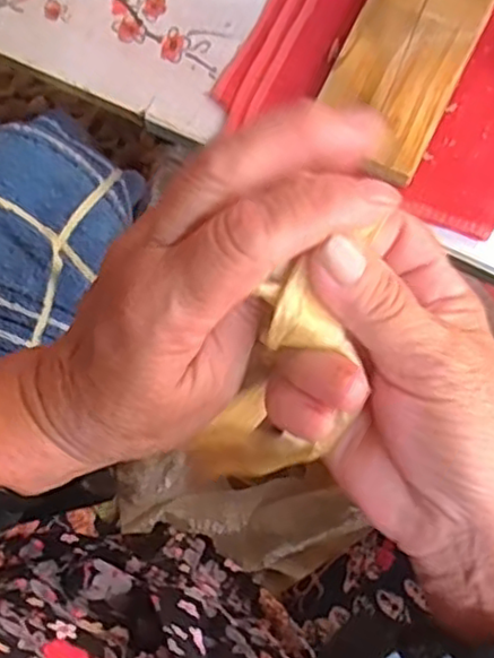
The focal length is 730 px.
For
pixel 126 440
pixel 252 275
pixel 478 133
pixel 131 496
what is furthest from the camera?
pixel 131 496

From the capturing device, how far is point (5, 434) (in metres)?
0.254

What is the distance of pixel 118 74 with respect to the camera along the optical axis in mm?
406

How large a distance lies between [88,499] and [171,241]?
0.162m

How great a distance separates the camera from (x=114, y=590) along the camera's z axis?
0.294 meters

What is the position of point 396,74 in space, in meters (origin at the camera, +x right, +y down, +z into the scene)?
(0.076, -0.129, 0.370)

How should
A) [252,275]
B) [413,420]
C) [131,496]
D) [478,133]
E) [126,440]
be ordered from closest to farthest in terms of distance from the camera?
[252,275]
[413,420]
[126,440]
[478,133]
[131,496]

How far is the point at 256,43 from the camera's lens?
1.313ft

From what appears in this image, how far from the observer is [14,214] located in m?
0.396

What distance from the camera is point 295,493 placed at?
0.518 meters

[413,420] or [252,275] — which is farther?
[413,420]

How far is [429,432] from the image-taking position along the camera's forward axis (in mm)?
220

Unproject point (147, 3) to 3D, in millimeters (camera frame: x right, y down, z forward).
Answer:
(-56, -183, 414)

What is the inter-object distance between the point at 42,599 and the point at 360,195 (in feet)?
0.607

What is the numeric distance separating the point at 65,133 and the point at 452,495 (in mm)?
325

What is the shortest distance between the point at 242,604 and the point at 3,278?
0.734 feet

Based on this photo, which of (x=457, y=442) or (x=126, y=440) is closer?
(x=457, y=442)

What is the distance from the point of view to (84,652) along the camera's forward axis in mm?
243

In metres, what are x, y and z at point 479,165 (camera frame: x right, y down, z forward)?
(0.119, -0.083, 0.371)

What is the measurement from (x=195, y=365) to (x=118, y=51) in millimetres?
251

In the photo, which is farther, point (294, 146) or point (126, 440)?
point (126, 440)

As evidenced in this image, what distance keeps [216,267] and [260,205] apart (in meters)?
0.021

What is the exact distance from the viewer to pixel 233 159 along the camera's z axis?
8.06 inches
